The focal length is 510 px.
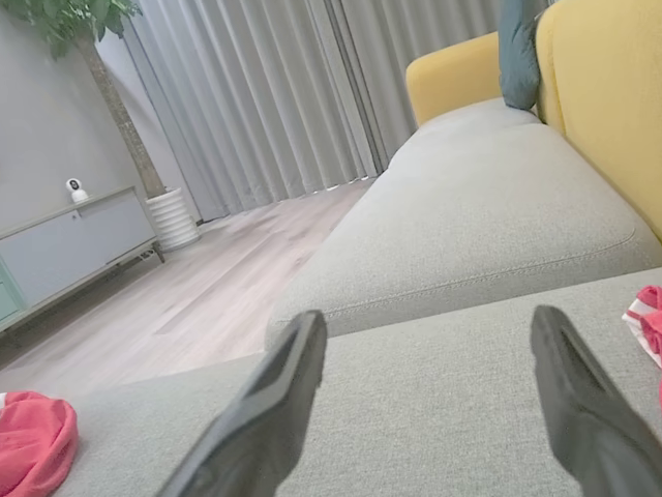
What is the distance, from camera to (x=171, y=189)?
3997mm

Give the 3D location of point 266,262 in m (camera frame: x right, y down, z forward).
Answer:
(-0.296, 0.069, 2.510)

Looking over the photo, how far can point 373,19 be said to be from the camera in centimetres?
361.2

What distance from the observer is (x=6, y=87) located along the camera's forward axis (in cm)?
314.7

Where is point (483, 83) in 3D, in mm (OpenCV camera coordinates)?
(805, -876, 2663)

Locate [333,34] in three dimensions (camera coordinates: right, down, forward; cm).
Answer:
(3.2, -148.2, 369.9)

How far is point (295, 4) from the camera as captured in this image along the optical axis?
3.717 metres

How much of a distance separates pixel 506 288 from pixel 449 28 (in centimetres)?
333.2

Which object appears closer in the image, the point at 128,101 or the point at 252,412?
the point at 252,412

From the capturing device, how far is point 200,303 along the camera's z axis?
7.227ft

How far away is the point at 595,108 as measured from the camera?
906 mm

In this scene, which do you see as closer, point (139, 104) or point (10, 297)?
point (10, 297)

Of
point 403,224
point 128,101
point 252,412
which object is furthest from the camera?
point 128,101

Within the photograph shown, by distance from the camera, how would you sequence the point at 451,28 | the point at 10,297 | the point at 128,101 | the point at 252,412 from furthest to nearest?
the point at 128,101 → the point at 451,28 → the point at 10,297 → the point at 252,412

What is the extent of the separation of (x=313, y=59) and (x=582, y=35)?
10.155 feet

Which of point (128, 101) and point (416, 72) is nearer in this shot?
point (416, 72)

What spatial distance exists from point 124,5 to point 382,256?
3308 millimetres

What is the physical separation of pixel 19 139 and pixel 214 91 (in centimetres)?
138.9

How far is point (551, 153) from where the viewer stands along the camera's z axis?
1.036 meters

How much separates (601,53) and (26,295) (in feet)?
8.231

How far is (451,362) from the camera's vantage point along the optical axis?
1.184ft

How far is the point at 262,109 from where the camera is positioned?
13.199 feet

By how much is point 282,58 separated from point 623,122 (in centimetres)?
344.0
